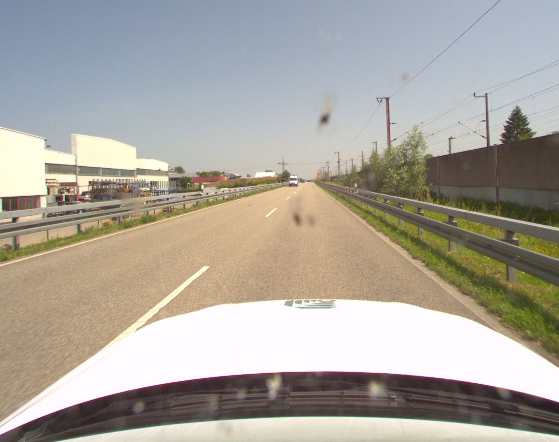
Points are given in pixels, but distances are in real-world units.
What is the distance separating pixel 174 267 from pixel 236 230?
4.19 m

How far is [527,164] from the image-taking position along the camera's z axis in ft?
43.1

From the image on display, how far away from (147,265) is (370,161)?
2494 cm

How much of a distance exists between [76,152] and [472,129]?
59.2 meters

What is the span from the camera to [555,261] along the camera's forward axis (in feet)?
10.6

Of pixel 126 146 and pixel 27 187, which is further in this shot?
pixel 126 146

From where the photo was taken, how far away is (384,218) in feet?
37.4

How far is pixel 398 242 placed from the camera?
7383mm

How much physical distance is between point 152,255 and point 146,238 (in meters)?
2.28

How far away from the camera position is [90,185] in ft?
189

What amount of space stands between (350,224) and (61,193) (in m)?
51.7

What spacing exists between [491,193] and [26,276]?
62.4 feet

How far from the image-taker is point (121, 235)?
356 inches

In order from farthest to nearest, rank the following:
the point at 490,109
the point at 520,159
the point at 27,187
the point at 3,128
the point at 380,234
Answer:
1. the point at 490,109
2. the point at 27,187
3. the point at 3,128
4. the point at 520,159
5. the point at 380,234

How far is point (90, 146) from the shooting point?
57.3 metres

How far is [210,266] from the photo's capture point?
5871mm

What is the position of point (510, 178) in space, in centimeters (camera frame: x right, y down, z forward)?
(1140, -205, 1446)

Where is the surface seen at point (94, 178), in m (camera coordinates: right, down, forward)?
(-32.47, -7.81, 58.65)

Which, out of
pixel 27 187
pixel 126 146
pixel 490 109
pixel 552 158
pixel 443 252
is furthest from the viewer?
pixel 126 146

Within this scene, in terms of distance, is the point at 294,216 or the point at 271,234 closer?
the point at 271,234

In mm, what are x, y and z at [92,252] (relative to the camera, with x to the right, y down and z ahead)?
(-3885, 611, 7183)

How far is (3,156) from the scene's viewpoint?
98.0ft

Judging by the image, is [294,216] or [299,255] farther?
[294,216]
